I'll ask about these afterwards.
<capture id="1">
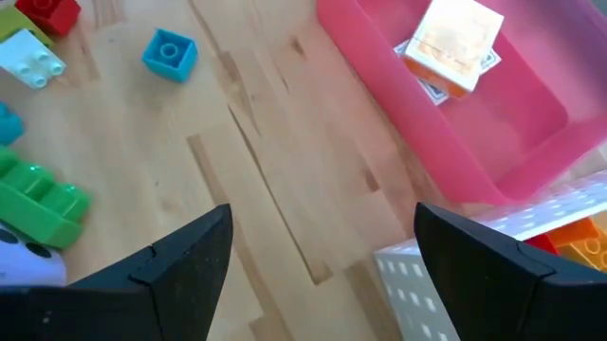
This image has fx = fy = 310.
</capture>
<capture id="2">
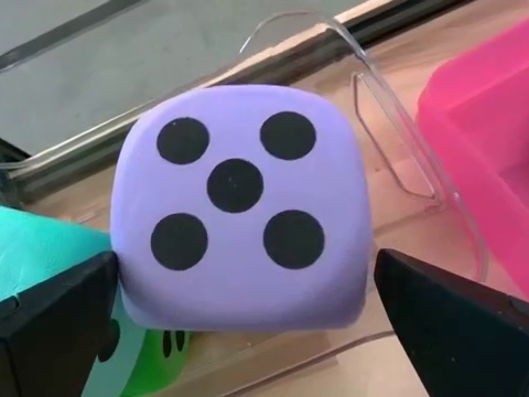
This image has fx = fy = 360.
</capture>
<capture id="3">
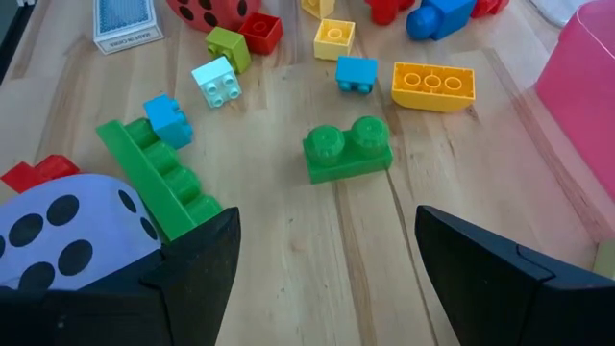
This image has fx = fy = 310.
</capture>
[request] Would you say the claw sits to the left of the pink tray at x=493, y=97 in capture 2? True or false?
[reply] True.
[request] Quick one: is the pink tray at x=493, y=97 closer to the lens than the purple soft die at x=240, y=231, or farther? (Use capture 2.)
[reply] Farther.
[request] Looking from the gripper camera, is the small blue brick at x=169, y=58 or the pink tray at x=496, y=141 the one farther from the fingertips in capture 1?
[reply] The pink tray.
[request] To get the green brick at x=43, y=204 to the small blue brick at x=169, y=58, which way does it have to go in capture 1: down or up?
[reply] Up.
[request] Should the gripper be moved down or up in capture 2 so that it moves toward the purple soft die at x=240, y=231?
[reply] Up.
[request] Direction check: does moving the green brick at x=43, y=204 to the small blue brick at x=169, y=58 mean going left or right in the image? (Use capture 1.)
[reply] Right.
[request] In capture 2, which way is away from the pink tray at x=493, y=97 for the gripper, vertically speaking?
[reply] Down.
